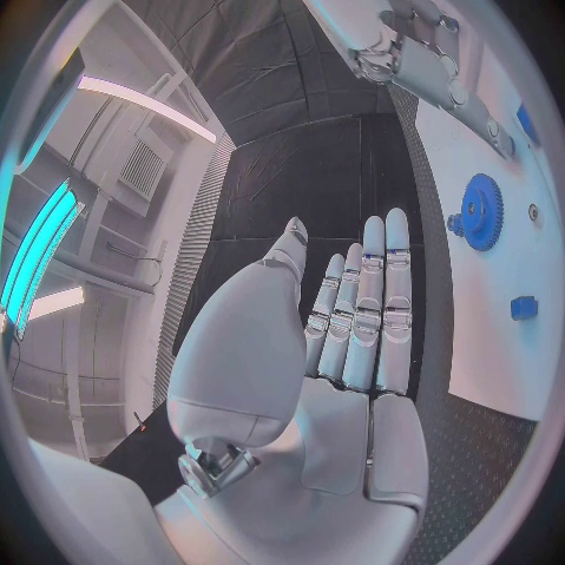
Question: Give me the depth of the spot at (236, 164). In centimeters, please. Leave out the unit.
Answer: 118.2

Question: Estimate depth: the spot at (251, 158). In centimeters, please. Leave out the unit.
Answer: 109.7

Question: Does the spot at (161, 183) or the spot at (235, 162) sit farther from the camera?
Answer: spot at (161, 183)

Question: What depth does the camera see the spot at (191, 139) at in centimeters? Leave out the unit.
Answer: 189.1

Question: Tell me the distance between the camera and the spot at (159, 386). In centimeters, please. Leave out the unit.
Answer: 114.3

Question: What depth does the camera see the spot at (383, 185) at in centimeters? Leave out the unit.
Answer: 61.8

